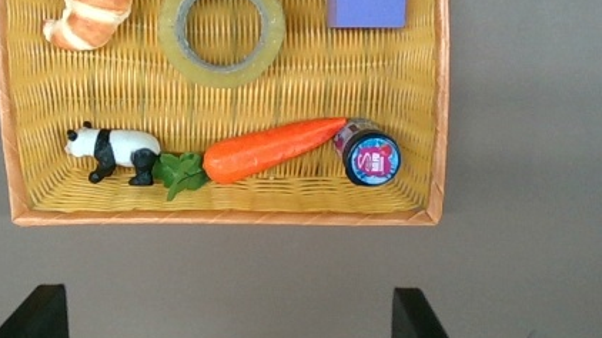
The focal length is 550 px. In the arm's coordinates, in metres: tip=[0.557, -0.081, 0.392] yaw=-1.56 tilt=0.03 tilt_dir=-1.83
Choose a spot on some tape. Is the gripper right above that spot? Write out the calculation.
Tape: pixel (220, 23)
Where the gripper would land: (241, 139)
Gap right in the picture ≈ -0.019 m
Gap up in the picture ≈ 0.112 m
Picture right, in the arm's axes = (cos(yaw), sin(yaw)) = (cos(-1.56), sin(-1.56)) = (0.011, -1.000)
Picture up, in the arm's axes = (-sin(yaw), cos(yaw)) = (1.000, 0.011)
Move = gap right × picture right + gap up × picture up = -0.019 × (0.011, -1.000) + 0.112 × (1.000, 0.011) = (0.112, 0.020) m
New position = tip + move = (0.557, -0.081) + (0.112, 0.020) = (0.669, -0.061) m
Distance to move = √(0.112² + 0.020²) = 0.114 m
Lined up (within 0.02 m)? 0.114 ≥ 0.02, so no
